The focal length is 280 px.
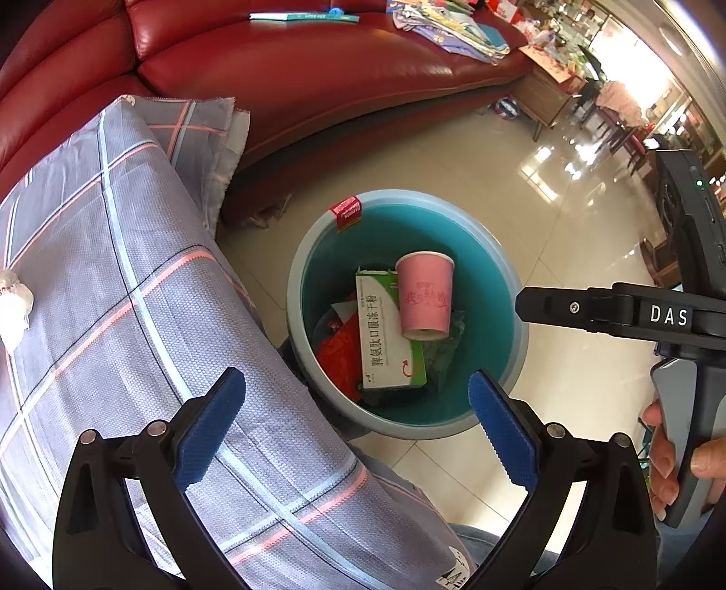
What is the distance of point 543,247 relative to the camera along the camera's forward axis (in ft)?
2.941

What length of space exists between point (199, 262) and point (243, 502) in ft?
0.461

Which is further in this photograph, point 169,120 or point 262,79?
point 262,79

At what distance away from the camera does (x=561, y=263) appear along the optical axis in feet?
2.922

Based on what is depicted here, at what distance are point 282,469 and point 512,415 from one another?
0.363ft

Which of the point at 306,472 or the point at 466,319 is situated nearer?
the point at 306,472

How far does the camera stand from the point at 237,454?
11.7 centimetres

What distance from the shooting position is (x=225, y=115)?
1.010ft

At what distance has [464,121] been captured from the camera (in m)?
1.121

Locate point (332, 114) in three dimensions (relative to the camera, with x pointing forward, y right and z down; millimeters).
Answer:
(443, -41, -337)

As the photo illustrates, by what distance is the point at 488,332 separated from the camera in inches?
11.31

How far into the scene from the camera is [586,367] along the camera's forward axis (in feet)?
2.421

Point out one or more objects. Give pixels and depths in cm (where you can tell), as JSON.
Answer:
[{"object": "red leather sofa", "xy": [295, 81], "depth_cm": 37.1}, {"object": "pink paper cup", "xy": [424, 295], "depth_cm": 28.8}, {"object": "white crumpled tissue", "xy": [13, 308]}, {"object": "grey checked cloth", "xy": [136, 272], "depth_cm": 13.8}]

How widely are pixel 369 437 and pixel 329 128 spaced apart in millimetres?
665

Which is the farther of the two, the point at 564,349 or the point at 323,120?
the point at 564,349

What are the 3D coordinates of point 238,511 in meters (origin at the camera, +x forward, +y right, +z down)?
(0.105, -0.061, 0.115)

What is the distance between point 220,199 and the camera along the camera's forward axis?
36.1 cm

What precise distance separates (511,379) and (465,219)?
0.549 feet
